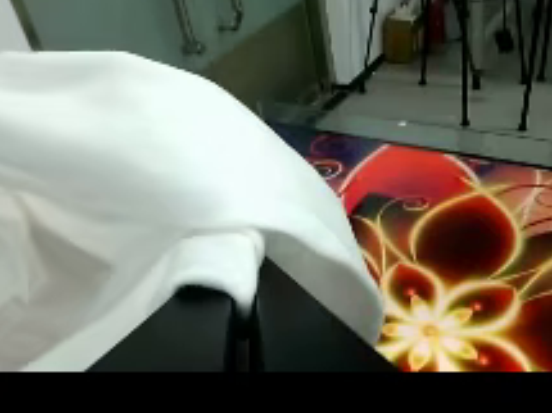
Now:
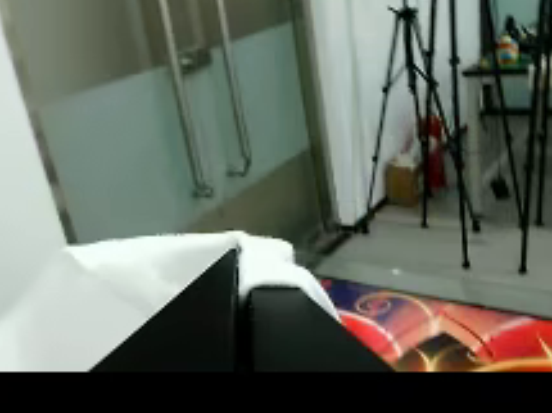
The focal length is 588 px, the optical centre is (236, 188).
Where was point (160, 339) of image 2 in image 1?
on the gripper
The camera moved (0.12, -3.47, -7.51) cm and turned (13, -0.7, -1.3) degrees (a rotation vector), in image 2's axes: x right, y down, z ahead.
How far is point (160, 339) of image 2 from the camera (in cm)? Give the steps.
Match in image 1: it moves with the camera, so can't triangulate
Depth by eye ≈ 13.3 cm
